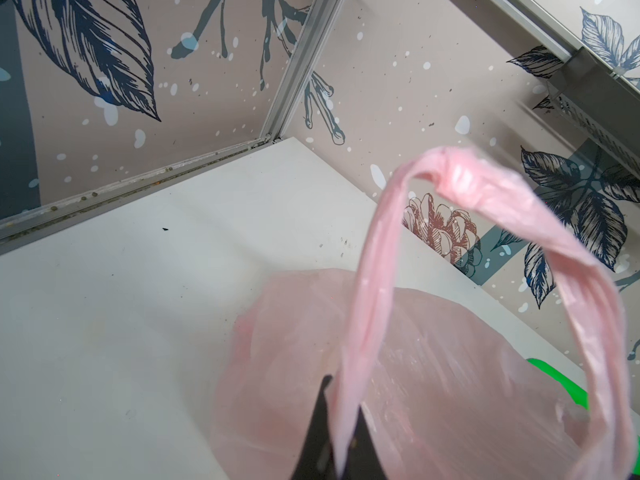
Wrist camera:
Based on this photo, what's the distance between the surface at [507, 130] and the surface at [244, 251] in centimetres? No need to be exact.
Around 55 centimeters, point to point.

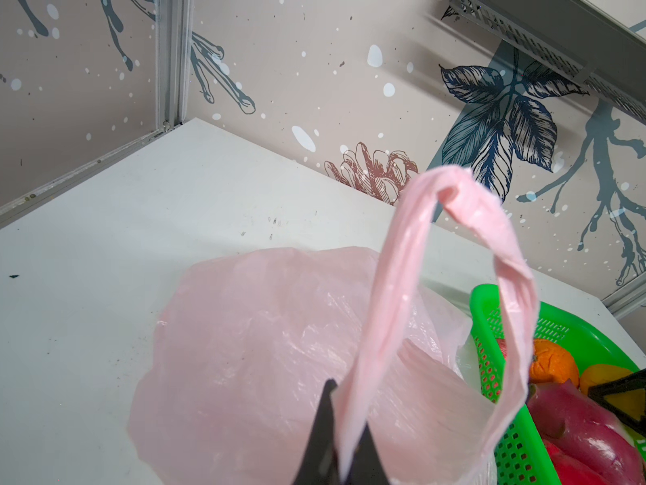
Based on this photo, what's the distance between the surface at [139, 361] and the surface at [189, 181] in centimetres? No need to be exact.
Around 27 centimeters, point to point.

